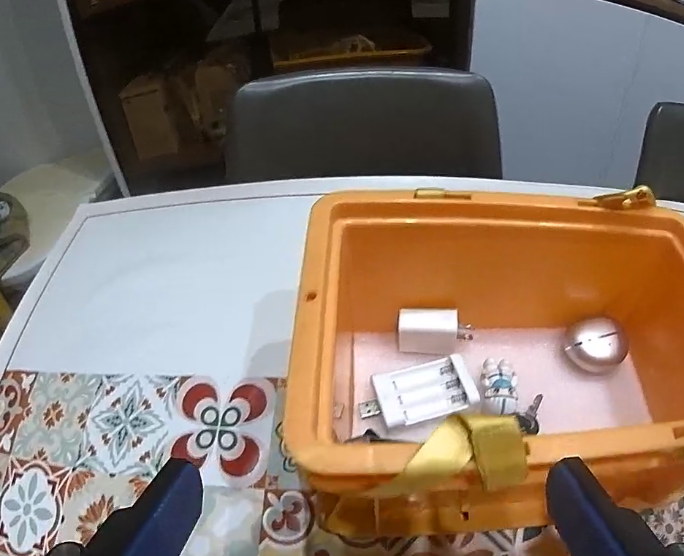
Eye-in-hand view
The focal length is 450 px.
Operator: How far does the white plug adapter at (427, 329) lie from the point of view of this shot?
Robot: The depth is 0.342 m.
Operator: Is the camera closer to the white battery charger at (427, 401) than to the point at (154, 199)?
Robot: yes
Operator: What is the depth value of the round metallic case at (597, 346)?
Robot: Its depth is about 0.328 m.
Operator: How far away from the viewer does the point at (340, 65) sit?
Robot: 0.931 m.
